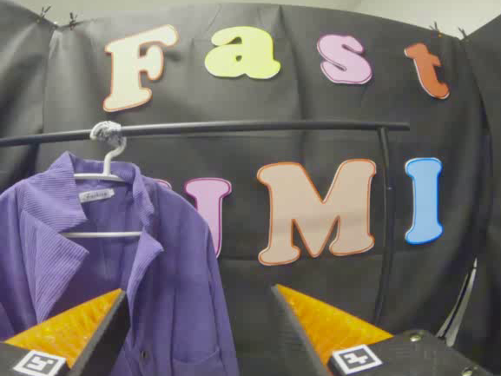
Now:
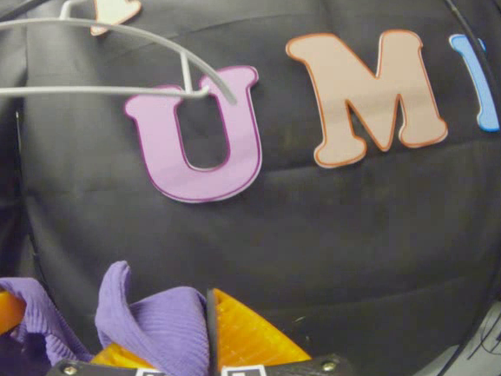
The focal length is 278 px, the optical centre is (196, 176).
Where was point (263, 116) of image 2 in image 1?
[227, 221]
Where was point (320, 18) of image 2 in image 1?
[295, 143]
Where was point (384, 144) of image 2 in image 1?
[315, 252]
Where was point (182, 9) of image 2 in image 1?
[186, 109]
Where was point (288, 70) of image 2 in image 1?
[255, 189]
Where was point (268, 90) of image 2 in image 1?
[236, 202]
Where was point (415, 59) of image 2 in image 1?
[364, 186]
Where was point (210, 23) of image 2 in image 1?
[205, 132]
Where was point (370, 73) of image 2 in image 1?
[319, 198]
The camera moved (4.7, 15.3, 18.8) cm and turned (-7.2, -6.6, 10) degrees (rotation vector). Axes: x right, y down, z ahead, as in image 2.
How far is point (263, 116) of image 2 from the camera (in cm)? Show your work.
In image 1: (227, 221)
Lens distortion: too large to triangulate
Depth by eye ≈ 52.2 cm
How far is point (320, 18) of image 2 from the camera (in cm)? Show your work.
In image 1: (295, 143)
Lens distortion: too large to triangulate
Depth by eye ≈ 47.2 cm
